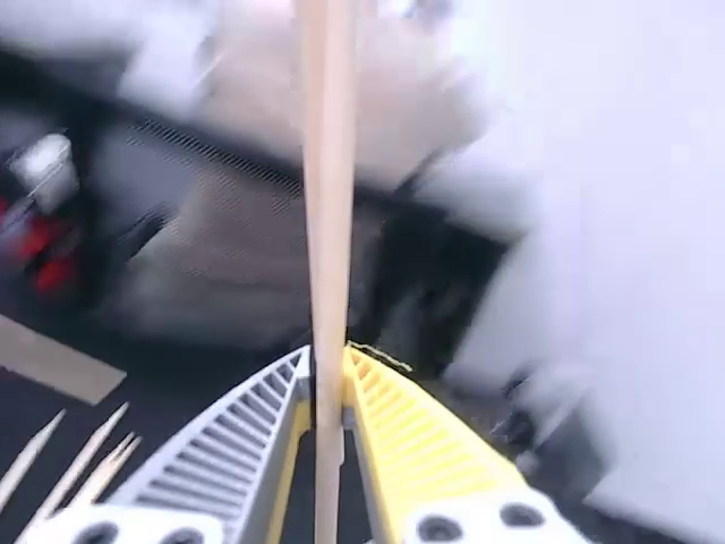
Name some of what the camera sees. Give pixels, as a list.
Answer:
- wooden chopstick (326, 204)

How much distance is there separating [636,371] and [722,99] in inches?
23.14

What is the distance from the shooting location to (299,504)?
0.432 metres

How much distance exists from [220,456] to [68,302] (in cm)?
54.8

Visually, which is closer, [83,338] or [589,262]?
[83,338]

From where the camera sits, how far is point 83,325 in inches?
21.12

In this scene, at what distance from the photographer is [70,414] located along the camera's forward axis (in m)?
0.438

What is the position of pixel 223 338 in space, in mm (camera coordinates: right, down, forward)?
(-145, 83, 591)

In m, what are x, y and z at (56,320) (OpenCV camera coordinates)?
(-0.301, 0.056, 0.530)

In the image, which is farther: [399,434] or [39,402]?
[39,402]

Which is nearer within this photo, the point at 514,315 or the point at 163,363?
the point at 163,363

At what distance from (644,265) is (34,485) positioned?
47.48 inches

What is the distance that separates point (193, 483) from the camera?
0.082 m

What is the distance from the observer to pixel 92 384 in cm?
47.4

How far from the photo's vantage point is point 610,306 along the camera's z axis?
48.90 inches

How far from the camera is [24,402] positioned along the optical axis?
43.3 centimetres

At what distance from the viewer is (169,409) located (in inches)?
18.72

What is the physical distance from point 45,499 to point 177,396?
142mm
